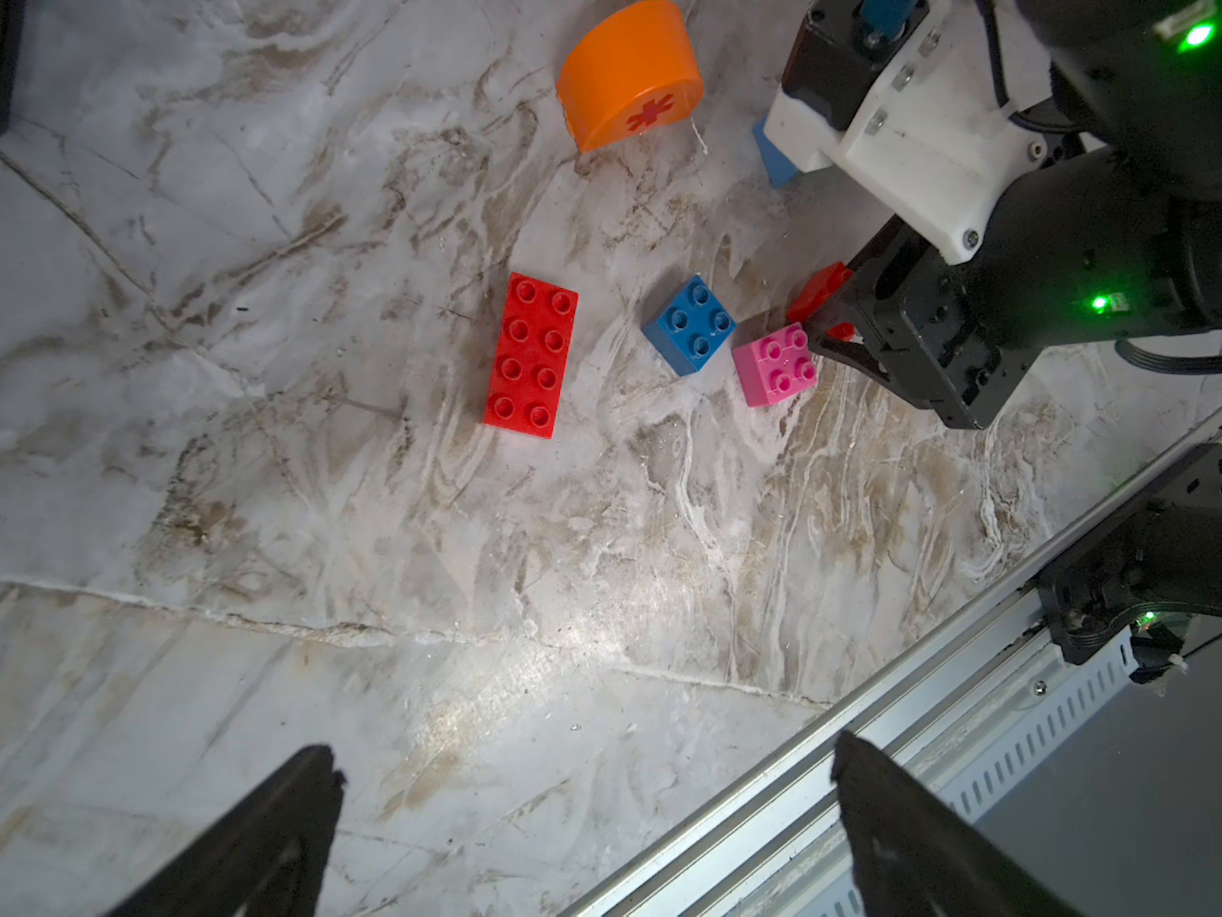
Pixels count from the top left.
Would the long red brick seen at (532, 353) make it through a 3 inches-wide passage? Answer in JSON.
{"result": true}
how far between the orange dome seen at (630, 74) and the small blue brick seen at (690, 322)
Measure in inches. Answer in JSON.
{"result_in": 4.0}
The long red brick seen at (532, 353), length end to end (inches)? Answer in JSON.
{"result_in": 2.5}
